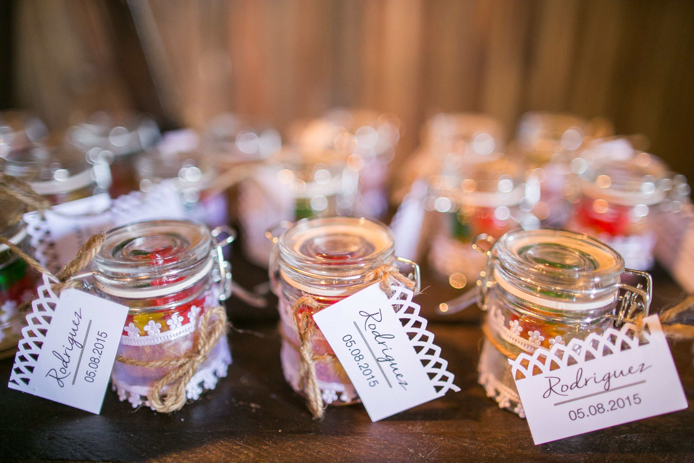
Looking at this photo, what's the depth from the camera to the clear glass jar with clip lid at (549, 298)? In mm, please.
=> Roughly 212 millimeters.
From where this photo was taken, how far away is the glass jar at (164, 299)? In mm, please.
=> Roughly 223 millimeters.
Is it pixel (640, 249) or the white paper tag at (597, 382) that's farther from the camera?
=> Pixel (640, 249).
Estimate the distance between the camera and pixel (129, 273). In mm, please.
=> Roughly 216 millimeters.
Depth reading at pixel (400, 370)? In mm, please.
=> Roughly 220 millimeters.
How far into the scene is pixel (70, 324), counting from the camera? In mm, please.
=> Roughly 219 millimeters.
